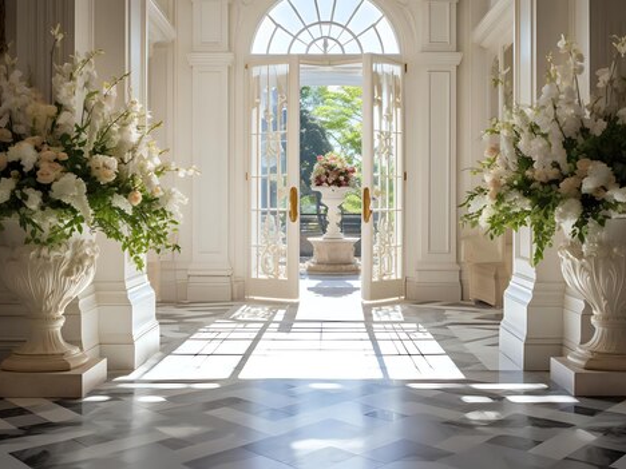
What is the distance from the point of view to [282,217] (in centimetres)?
878

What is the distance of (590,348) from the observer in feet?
13.8

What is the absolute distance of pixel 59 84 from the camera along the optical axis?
4064mm

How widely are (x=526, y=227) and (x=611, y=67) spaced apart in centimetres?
127

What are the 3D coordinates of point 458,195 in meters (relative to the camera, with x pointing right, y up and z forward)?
(1.59, 0.43, 8.80)

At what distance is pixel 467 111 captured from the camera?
876 cm

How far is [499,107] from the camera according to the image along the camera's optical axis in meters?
8.55

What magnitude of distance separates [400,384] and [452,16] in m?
5.46

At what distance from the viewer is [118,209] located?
13.5 ft

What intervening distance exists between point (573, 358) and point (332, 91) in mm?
19069

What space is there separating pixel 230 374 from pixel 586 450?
7.15 ft

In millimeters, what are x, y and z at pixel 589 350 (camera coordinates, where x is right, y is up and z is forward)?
(1444, -609, 4189)

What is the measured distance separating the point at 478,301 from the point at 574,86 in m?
4.08

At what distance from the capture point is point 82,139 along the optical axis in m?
4.24

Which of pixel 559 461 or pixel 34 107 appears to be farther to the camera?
pixel 34 107

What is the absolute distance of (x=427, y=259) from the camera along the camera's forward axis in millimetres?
8785

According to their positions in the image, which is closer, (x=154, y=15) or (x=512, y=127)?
(x=512, y=127)

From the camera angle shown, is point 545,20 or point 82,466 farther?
point 545,20

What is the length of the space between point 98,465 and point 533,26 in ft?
11.7

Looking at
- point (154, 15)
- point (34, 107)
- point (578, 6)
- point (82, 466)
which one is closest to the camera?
point (82, 466)

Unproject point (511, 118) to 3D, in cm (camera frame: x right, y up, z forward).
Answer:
(107, 62, 431)

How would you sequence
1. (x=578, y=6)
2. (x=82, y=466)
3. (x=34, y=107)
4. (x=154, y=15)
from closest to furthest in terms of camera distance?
(x=82, y=466) < (x=34, y=107) < (x=578, y=6) < (x=154, y=15)

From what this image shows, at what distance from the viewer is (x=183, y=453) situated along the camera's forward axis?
309 cm
